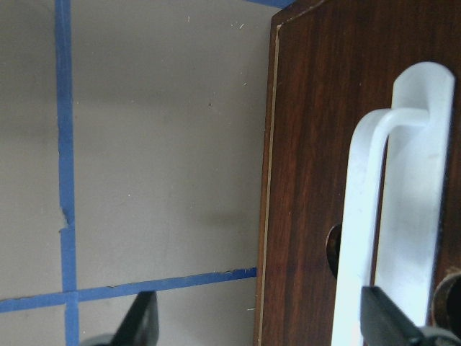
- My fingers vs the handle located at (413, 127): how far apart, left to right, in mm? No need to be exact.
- Estimate: 69 mm to the right.
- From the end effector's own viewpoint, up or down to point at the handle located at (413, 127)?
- Up, in the image.
